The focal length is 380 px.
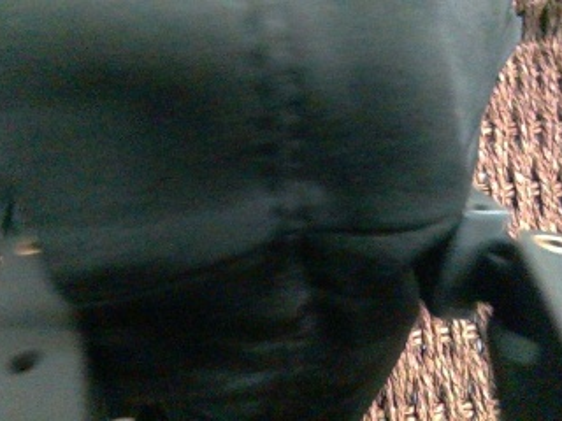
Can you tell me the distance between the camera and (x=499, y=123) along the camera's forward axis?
156mm

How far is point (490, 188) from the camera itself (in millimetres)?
151

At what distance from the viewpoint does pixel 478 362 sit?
141 millimetres

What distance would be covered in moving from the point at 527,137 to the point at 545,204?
27 millimetres

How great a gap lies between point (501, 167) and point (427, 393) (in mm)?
89

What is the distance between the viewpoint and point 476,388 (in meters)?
0.140

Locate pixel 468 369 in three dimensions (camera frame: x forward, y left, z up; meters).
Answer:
(0.140, -0.066, -0.057)

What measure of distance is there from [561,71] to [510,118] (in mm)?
31

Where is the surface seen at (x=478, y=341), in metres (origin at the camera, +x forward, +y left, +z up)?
(0.143, -0.071, -0.047)

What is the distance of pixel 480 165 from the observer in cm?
15.3

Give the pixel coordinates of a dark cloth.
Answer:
(229, 176)

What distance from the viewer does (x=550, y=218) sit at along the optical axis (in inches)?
6.06

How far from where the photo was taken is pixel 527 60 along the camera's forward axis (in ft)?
0.532

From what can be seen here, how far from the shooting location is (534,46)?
0.165m

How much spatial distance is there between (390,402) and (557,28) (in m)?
0.163
